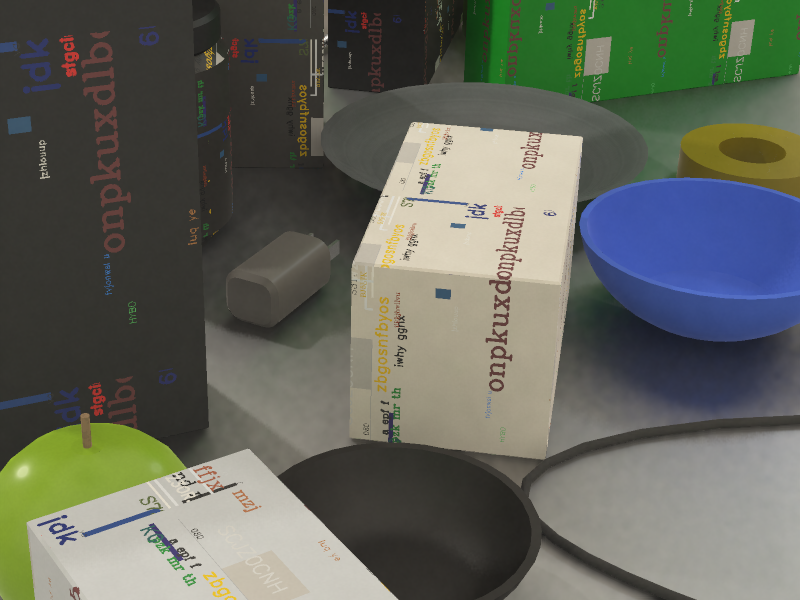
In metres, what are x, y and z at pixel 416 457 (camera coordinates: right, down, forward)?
(0.005, 0.051, 0.489)

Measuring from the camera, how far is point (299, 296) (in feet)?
2.003

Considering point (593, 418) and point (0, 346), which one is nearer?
point (0, 346)

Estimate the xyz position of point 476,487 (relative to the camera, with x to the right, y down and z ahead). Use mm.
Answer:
(24, 59, 481)

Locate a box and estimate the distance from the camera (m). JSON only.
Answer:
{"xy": [465, 291], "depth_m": 0.502}

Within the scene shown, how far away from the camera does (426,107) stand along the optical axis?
77.7 centimetres

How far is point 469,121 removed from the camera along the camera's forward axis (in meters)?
0.777

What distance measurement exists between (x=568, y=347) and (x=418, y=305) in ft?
0.361

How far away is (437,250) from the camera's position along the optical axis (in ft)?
1.682

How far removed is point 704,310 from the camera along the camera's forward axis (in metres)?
0.568

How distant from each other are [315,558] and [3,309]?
17.6 cm

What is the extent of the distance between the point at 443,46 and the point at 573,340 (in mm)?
329

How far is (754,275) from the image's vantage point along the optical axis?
64.3cm

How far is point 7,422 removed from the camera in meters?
0.505

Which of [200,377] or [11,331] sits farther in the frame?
[200,377]

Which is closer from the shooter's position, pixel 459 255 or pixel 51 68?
pixel 51 68

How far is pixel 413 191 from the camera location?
21.82 inches

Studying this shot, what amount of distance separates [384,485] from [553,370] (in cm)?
7.1
